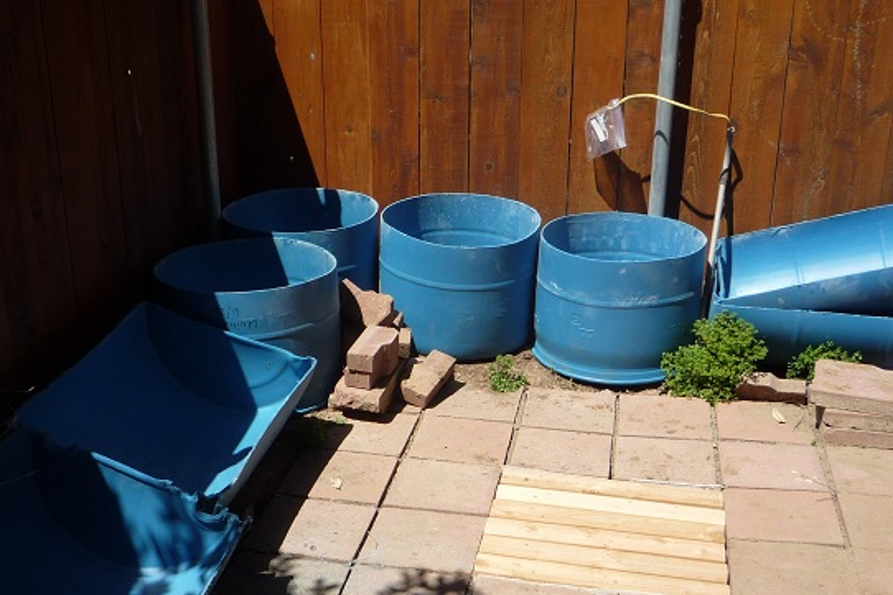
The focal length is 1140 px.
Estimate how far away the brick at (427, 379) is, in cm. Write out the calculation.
Edge pixels: (445, 353), (409, 405)
Real size: about 21.5 cm
Apparent size = sqrt((445 - 409)^2 + (405 - 353)^2) = 63 px
Distance = focal length * real size / apparent size = 1140 * 21.5 / 63 = 389.0 cm
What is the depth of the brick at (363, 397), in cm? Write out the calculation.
Edge pixels: (330, 394), (395, 395)
Real size: about 21.6 cm
Apparent size = sqrt((395 - 330)^2 + (395 - 394)^2) = 65 px
Distance = focal length * real size / apparent size = 1140 * 21.6 / 65 = 378.8 cm
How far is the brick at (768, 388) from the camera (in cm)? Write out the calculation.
Edge pixels: (739, 385), (807, 390)
Real size: about 23.0 cm
Apparent size = sqrt((807 - 739)^2 + (390 - 385)^2) = 68 px
Distance = focal length * real size / apparent size = 1140 * 23.0 / 68 = 385.6 cm
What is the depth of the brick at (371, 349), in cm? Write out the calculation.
Edge pixels: (374, 325), (374, 380)
Real size: about 18.8 cm
Apparent size = 380 - 325 = 55 px
Distance = focal length * real size / apparent size = 1140 * 18.8 / 55 = 389.7 cm
